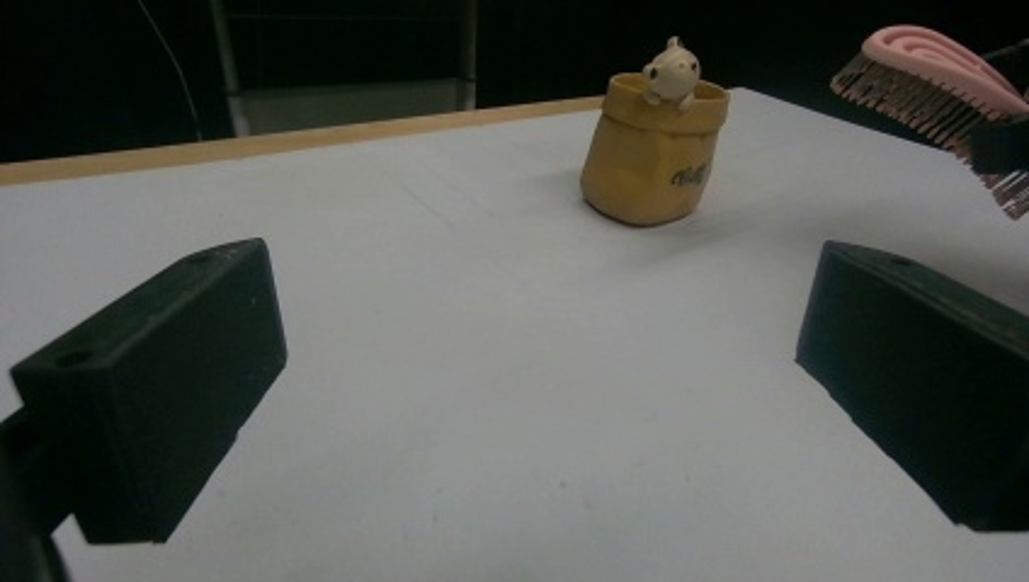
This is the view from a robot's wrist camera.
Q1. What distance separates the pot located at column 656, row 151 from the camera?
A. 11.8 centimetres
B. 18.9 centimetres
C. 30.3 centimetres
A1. C.

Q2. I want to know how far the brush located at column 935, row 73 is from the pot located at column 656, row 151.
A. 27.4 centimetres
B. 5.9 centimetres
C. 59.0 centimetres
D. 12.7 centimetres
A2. D.

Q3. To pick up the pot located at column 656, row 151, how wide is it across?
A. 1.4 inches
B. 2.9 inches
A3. B.

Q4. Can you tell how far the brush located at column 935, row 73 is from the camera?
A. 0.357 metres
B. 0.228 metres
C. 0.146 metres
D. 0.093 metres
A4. B.

